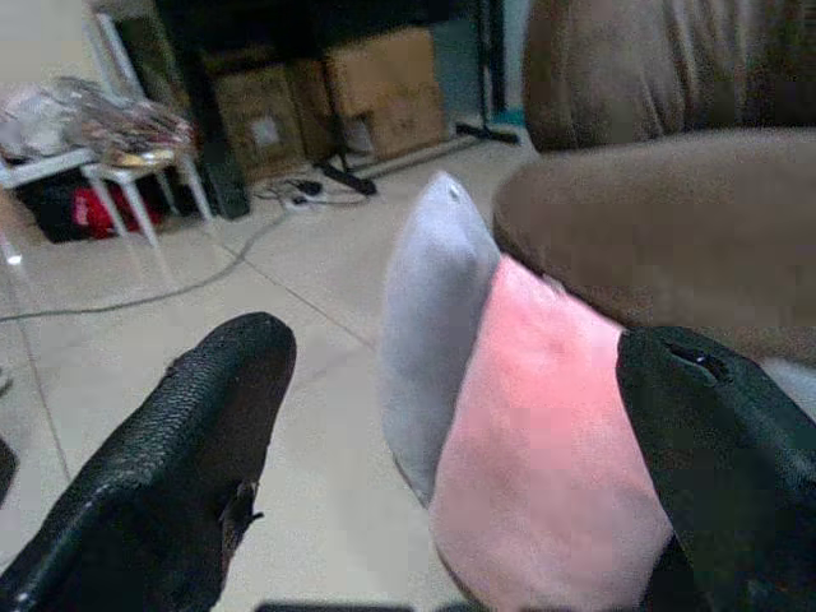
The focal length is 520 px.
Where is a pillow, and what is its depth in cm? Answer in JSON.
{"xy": [446, 255], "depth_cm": 55.7}
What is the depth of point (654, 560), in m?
0.423
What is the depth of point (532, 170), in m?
0.703
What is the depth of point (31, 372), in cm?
116.6
